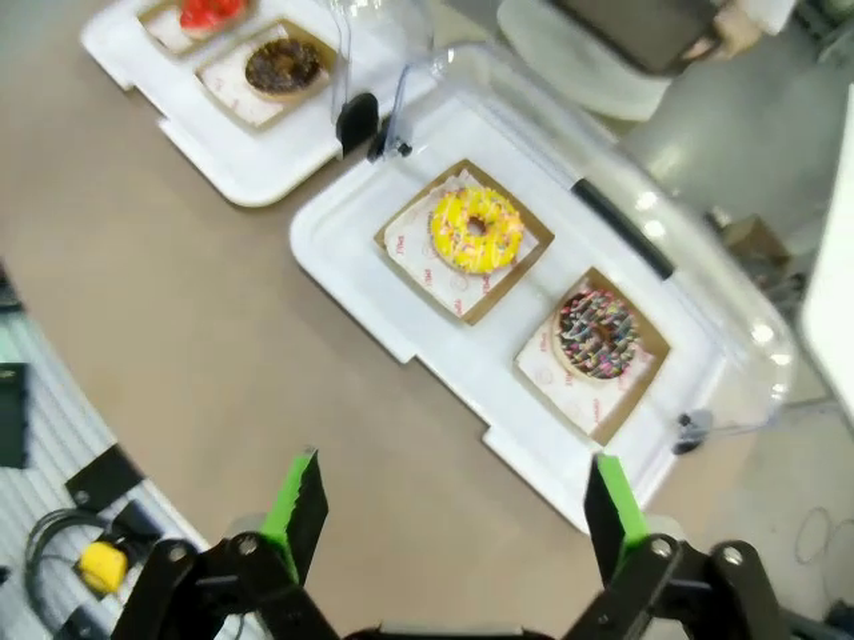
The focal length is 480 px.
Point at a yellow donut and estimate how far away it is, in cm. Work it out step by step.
Location: (470, 252)
Edge pixels: (464, 190), (491, 271)
Apparent size = sqrt((491 - 464)^2 + (271 - 190)^2) = 85 px
Physical size: about 8.8 cm
Distance = focal length * physical size / apparent size = 480 * 8.8 / 85 = 49.7 cm
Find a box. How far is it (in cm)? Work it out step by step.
Location: (467, 296)
Edge pixels: (417, 287), (511, 193)
Apparent size = sqrt((511 - 417)^2 + (287 - 193)^2) = 133 px
Physical size: about 14.0 cm
Distance = focal length * physical size / apparent size = 480 * 14.0 / 133 = 50.5 cm
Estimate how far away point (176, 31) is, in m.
0.502
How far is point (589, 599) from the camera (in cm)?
43.7
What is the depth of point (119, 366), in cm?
41.2
